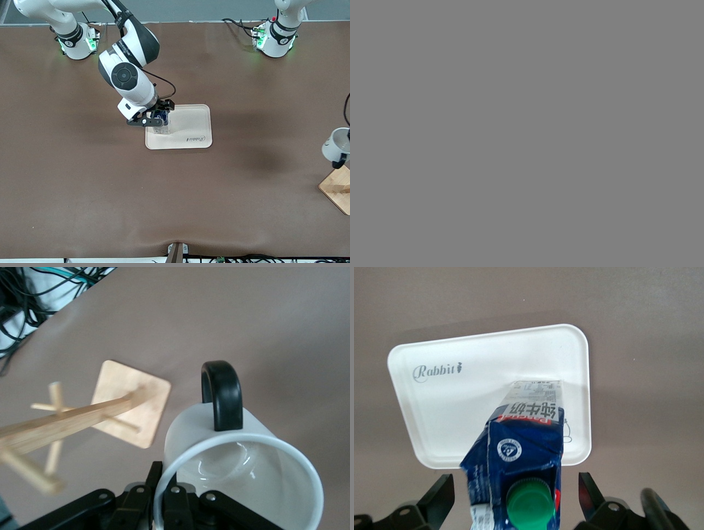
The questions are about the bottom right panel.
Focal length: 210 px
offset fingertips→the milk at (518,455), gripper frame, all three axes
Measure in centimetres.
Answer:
right by 0.3 centimeters, up by 2.3 centimeters, back by 1.6 centimeters
